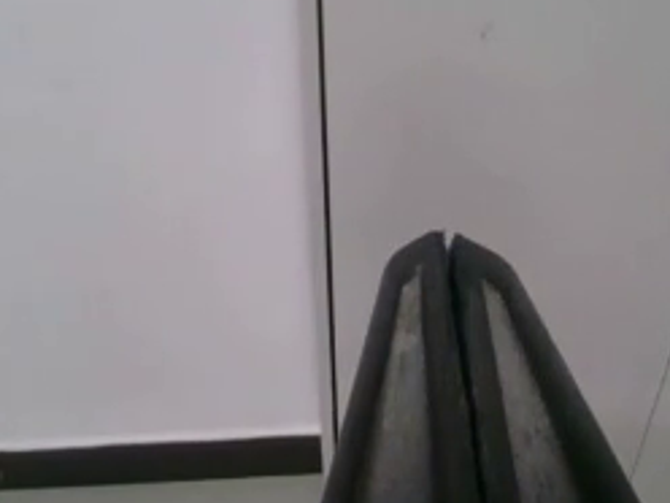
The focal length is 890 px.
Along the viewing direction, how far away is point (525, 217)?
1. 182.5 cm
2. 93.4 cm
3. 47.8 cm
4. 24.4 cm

3

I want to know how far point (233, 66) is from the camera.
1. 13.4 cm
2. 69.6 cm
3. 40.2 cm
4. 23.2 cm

2

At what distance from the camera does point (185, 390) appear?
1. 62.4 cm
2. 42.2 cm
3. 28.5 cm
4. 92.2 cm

4

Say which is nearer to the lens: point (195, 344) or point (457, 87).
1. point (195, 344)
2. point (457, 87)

2

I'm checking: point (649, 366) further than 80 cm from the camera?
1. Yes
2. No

2

